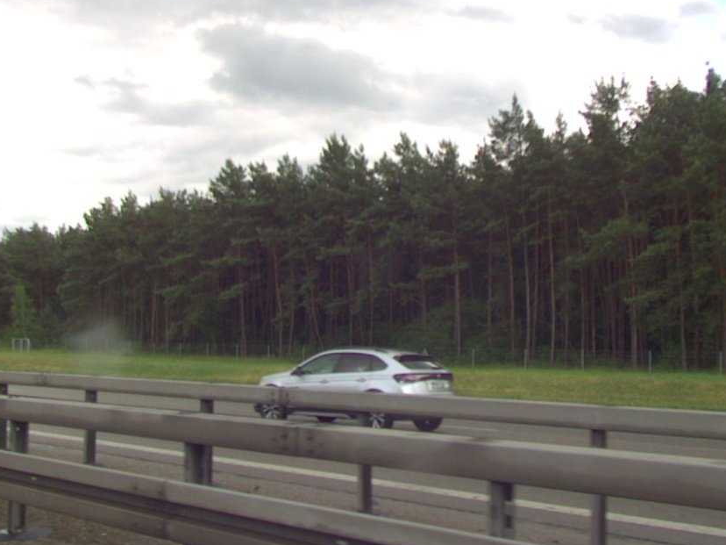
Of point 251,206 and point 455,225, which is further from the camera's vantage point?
point 251,206

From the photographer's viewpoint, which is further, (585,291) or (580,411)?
(585,291)

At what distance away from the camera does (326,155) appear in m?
61.7

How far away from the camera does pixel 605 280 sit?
5309 centimetres

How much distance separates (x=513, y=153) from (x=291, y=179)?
55.1ft

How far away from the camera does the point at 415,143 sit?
6047 centimetres

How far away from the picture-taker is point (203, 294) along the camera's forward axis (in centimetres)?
7731

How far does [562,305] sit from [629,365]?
6574mm

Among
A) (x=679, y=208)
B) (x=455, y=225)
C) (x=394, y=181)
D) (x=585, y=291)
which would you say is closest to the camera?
(x=679, y=208)

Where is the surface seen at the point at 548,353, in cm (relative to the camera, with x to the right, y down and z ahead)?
(1111, 472, 5288)

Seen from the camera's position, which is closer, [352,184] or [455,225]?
[455,225]

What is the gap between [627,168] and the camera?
154 ft

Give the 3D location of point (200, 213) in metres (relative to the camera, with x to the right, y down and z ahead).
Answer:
(-12.78, -4.47, 68.55)

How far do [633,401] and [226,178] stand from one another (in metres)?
65.9

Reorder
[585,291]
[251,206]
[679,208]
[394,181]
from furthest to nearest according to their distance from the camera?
[251,206]
[394,181]
[585,291]
[679,208]

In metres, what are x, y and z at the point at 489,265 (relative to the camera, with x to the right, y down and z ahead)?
(8.12, -0.41, 56.74)

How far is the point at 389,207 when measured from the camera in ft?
200

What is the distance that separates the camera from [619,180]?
50098 mm

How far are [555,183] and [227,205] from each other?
2827cm

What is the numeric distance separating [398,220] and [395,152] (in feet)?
18.2

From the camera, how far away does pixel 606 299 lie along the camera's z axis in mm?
52891

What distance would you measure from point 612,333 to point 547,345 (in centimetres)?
617

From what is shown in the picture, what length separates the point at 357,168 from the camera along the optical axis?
2356 inches
